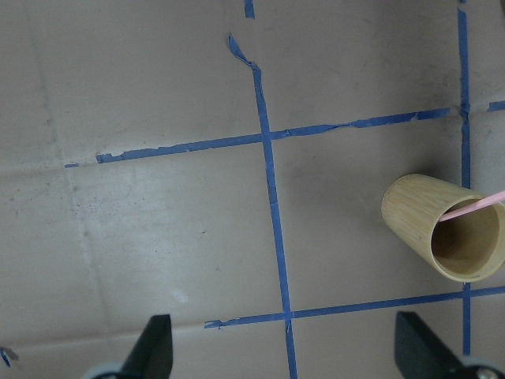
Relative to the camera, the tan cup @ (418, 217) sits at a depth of fourteen inches.
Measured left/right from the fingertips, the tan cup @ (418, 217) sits six inches right.
